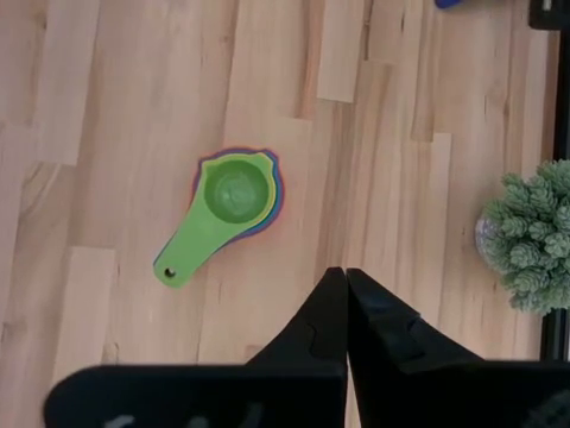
Input: Pixel (163, 329) from pixel (75, 290), distance? Answer in cm.
Output: roughly 9 cm
Input: Find the distance between pixel (163, 329) and the camera. Answer in cm.
Output: roughly 39 cm
Input: camera to pixel (75, 290) distance pls
Answer in cm.
Output: roughly 39 cm
Input: I need the actual distance from pixel (368, 33) to pixel (219, 109), not the on-screen one. Answer in cm.
Output: roughly 19 cm
Input: Find the distance between pixel (32, 260) and the camera. Answer in cm.
Output: roughly 39 cm
Input: Quick one: depth of pixel (184, 197)? Answer in cm.
Output: roughly 40 cm
Input: What depth would a depth sensor at the camera report for pixel (219, 109)? Answer in cm.
Output: roughly 41 cm
